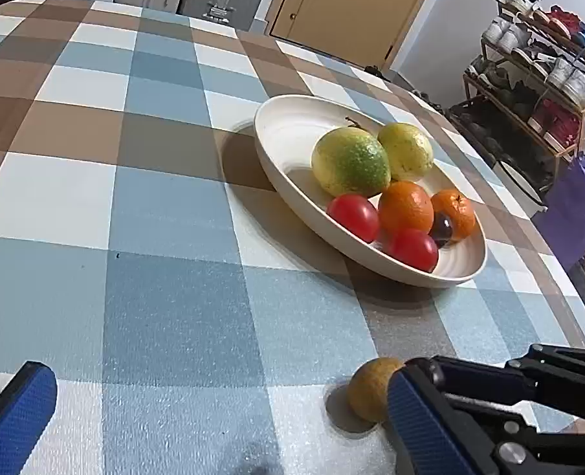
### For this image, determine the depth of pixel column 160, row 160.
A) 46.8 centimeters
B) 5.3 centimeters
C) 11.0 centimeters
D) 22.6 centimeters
D)

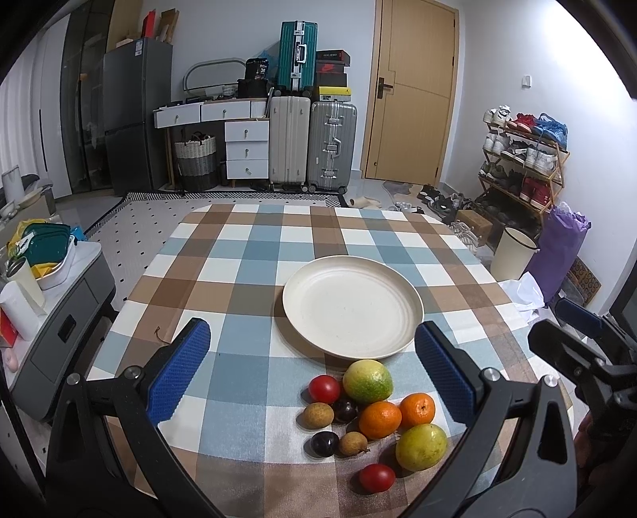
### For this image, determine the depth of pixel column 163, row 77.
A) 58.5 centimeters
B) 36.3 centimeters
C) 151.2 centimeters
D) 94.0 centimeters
C)

